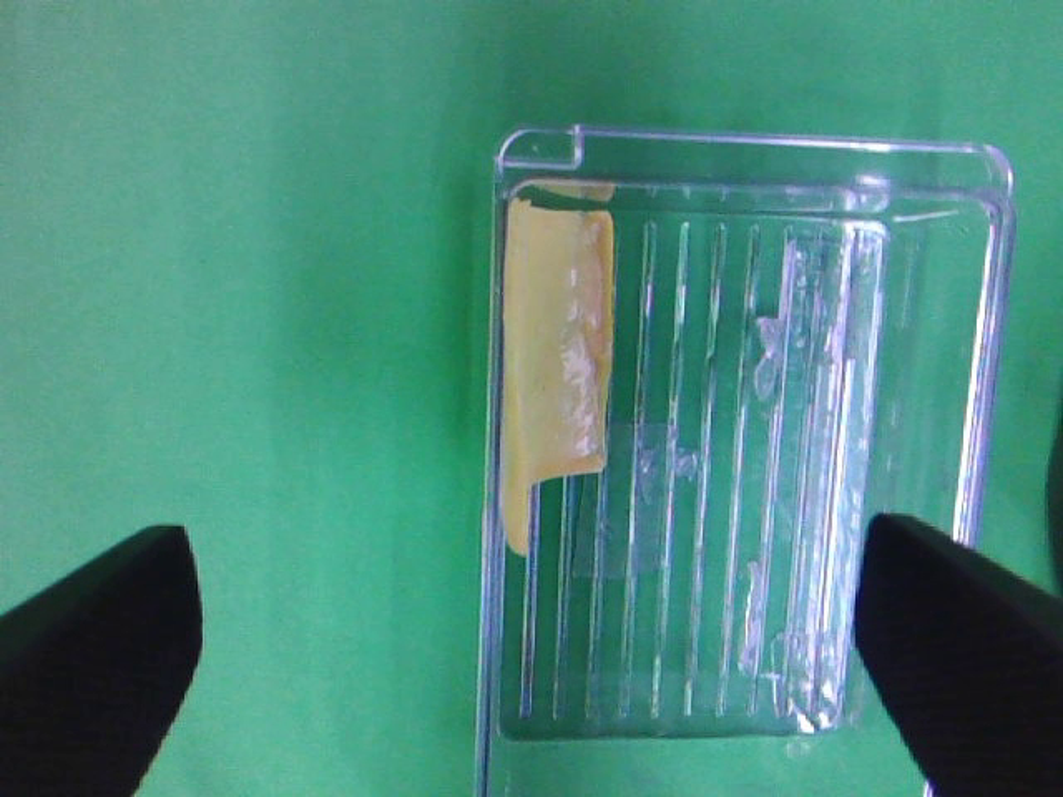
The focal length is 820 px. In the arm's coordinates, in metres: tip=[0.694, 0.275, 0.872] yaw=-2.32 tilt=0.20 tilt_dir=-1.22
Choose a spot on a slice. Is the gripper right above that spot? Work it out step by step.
Slice: pixel (558, 249)
Where the gripper would land: (483, 399)
Error right in the image ~ 0.023 m
Error up in the image ~ 0.042 m
Image right, in the arm's axes = (cos(yaw), sin(yaw)) = (cos(-2.32), sin(-2.32)) = (-0.681, -0.732)
Image up, in the arm's axes = (-sin(yaw), cos(yaw)) = (0.732, -0.681)
Move = error right * image right + error up * image up = 0.023 * (-0.681, -0.732) + 0.042 * (0.732, -0.681) = (0.015, -0.045) m
Goal = tip + move = (0.694, 0.275) + (0.015, -0.045) = (0.709, 0.230) m
Length of the move = sqrt(0.015**2 + (-0.045)**2) = 0.047 m
Lined up (within 0.02 m)? 0.047 >= 0.02, so no
